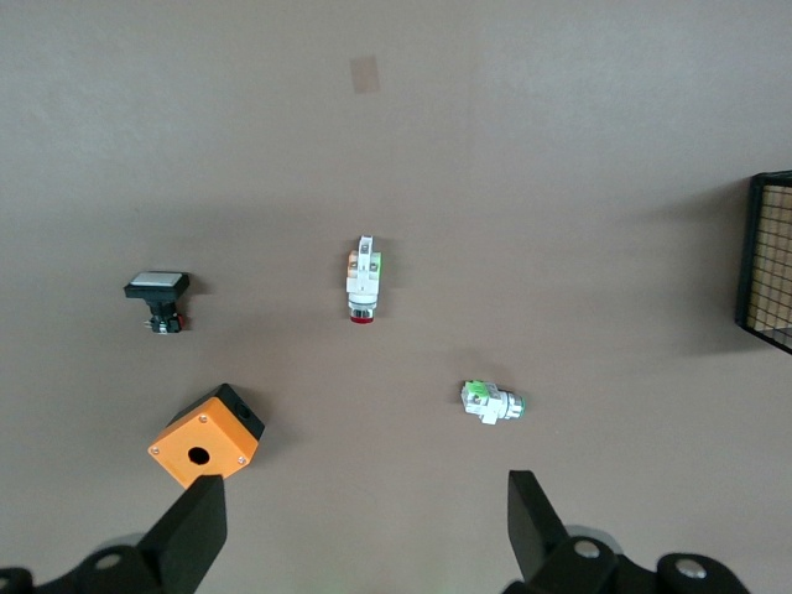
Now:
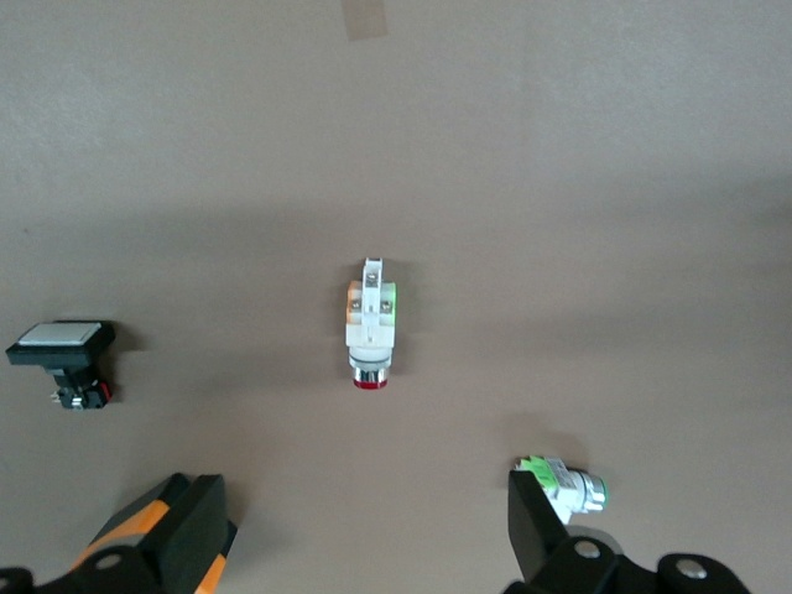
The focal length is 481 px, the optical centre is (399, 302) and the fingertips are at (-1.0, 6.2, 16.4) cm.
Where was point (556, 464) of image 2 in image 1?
[490, 386]
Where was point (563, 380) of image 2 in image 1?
[496, 326]
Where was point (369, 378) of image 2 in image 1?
[361, 315]
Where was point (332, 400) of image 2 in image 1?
[335, 332]
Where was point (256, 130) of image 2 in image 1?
[292, 148]
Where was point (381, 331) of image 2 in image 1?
[369, 283]
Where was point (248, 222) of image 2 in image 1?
[283, 208]
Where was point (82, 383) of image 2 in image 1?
[167, 313]
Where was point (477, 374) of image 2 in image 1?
[436, 318]
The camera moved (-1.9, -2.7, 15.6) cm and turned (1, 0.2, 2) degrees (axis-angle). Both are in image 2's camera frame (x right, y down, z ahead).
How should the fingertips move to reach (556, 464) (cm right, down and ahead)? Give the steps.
In image 1: (490, 386)
Lens distortion: small
With the camera's turn undone = (490, 386) rotated by (-1, -0.2, -2) degrees = (492, 391)
Parallax in y = 391 - 464 = -73 px
Pixels from centre = 391 - 302 = 89 px
Depth = (focal length · move down - pixels from centre · move ahead) / parallax = (481 · (-2.7) - 89 · 15.6) / (-73) = (-1298.7 - 1388.4) / (-73) = -2687.1 / (-73) = 36.8 cm
Right of the camera = (x - centre x) · depth / focal length = (556 - 399) · 36.8 / 481 = 12.0 cm
Down from the camera = (y - centre y) · depth / focal length = (464 - 302) · 36.8 / 481 = 12.4 cm
Offset = (right, down, depth) - fingertips = (12.0, 12.4, 36.8) - (-1.0, 6.2, 16.4) = (13.0, 6.2, 20.4) cm
Between the fingers? no
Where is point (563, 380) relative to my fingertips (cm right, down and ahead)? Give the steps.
In image 1: (496, 326)
Lens distortion: small
With the camera's turn undone = (496, 326) rotated by (-1, -0.2, -2) degrees = (495, 331)
Parallax in x = 495 - 563 = -68 px
Pixels from centre = 495 - 399 = 96 px
Depth = (focal length · move right - pixels from centre · move ahead) / parallax = (481 · (-1.9) - 96 · 15.6) / (-68) = (-913.9 - 1497.6) / (-68) = -2411.5 / (-68) = 35.5 cm
Right of the camera = (x - centre x) · depth / focal length = (563 - 399) · 35.5 / 481 = 12.1 cm
Down from the camera = (y - centre y) · depth / focal length = (380 - 302) · 35.5 / 481 = 5.8 cm
Offset = (right, down, depth) - fingertips = (12.1, 5.8, 35.5) - (-1.0, 6.2, 16.4) = (13.1, -0.4, 19.1) cm
Between the fingers? no
